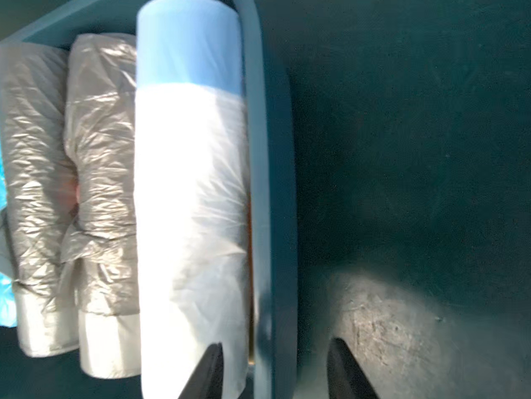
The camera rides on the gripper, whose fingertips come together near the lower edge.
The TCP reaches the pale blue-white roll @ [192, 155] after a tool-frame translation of 31 mm to the left, 57 mm up and 39 mm forward.
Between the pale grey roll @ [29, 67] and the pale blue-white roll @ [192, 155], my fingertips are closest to the pale blue-white roll.
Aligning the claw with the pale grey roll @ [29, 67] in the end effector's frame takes 122 mm to the left and 82 mm up.
